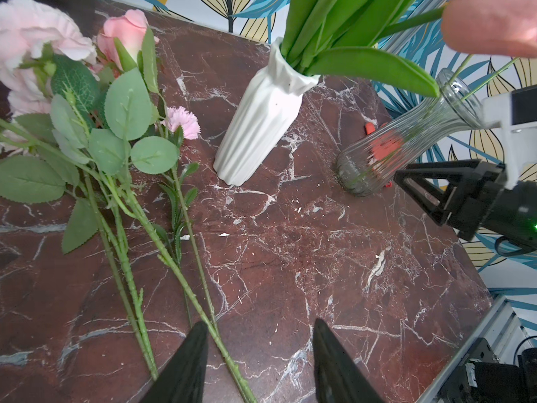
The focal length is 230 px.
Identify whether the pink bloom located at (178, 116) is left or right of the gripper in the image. Left, as far as I can tell.
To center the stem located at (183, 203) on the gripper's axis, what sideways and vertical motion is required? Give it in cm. The gripper should go 8.8 cm left and 3.2 cm down.
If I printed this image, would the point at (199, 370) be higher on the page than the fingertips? No.
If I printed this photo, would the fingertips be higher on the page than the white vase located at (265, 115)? No.
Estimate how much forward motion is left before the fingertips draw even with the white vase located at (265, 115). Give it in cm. Something like 17.6 cm.
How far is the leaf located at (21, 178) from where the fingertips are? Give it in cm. I estimate 27.7 cm.
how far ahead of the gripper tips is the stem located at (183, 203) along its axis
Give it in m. Around 0.167 m to go.
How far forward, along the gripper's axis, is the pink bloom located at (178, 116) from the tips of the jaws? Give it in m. The pink bloom located at (178, 116): 0.229 m.
